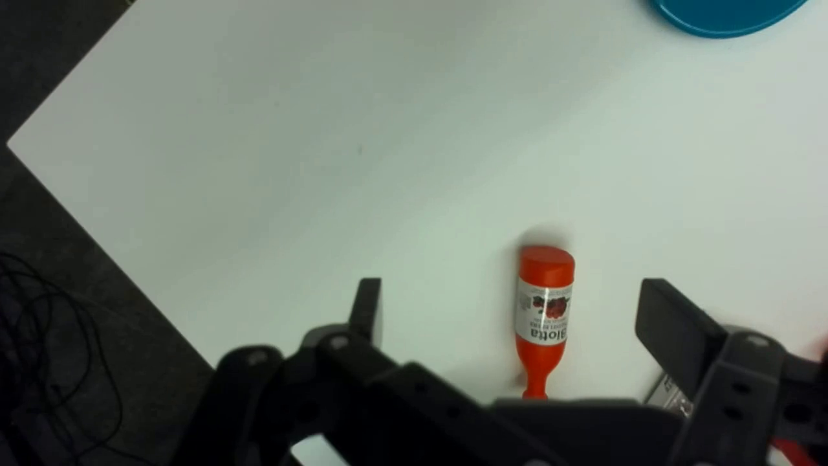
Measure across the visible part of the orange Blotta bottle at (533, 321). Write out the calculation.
True span ≈ 3.4 cm
Opposite edges: (514, 320), (567, 324)
Span in pixels = √((567 - 514)² + (324 - 320)²) = 53 px
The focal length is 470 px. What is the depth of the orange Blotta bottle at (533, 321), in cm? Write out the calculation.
Distance from the camera = focal length × true span / span in pixels = 470 × 3.4 / 53 = 30.2 cm
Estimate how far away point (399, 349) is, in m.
0.352
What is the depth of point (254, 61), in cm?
29.3
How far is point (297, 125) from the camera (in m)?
0.303
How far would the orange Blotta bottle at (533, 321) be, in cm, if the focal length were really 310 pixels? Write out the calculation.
Distance from the camera = focal length × true span / span in pixels = 310 × 3.4 / 53 = 19.9 cm
